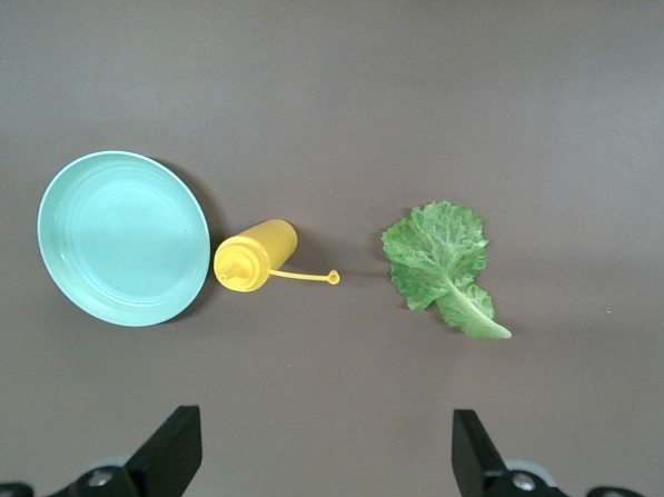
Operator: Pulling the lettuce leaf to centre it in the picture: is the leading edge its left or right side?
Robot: Left.
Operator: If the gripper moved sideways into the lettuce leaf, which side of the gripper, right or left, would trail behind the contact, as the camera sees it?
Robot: Left.
